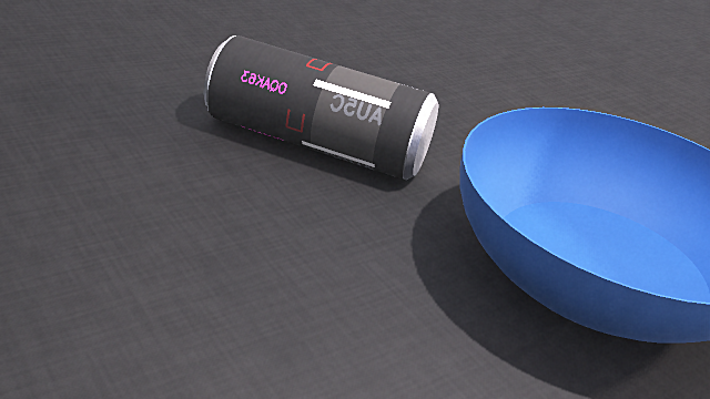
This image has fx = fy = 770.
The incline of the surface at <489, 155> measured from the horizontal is 63°.
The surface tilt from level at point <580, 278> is 86°.
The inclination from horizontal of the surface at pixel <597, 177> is 46°.
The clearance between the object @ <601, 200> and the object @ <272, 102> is 30 millimetres.
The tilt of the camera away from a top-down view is 57°.
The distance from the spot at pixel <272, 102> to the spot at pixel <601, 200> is 203 millimetres.
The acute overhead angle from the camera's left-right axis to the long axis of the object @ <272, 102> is 20°.
